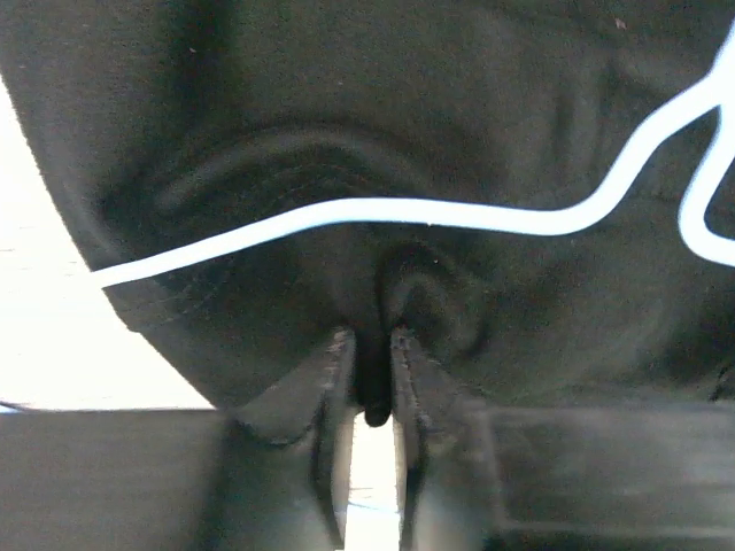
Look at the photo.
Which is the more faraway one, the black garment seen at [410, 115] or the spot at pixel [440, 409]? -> The black garment seen at [410, 115]
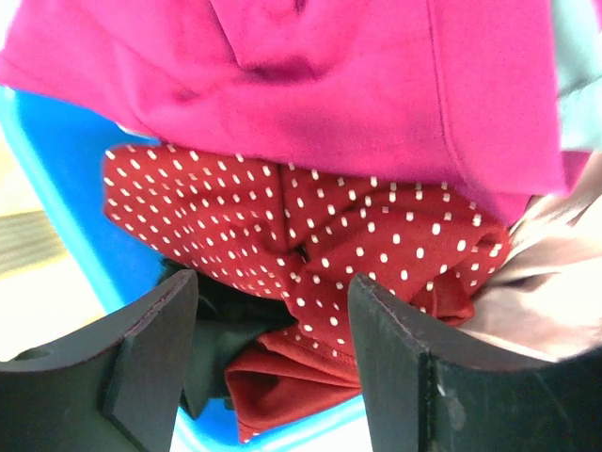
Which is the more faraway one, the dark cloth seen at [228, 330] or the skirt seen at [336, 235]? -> The dark cloth
